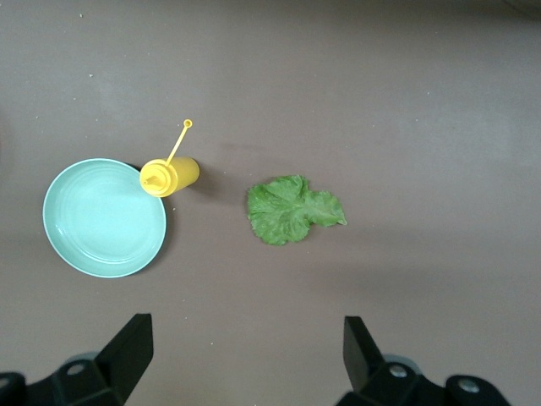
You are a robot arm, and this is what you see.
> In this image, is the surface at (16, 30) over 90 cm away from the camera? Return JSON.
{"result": false}
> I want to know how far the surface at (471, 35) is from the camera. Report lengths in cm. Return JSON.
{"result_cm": 51.6}
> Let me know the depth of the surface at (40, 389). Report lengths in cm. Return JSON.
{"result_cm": 10.3}
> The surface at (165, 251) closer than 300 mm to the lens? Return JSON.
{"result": false}
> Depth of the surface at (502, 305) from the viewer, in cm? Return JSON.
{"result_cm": 59.2}
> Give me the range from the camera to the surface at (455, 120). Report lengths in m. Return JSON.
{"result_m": 0.537}
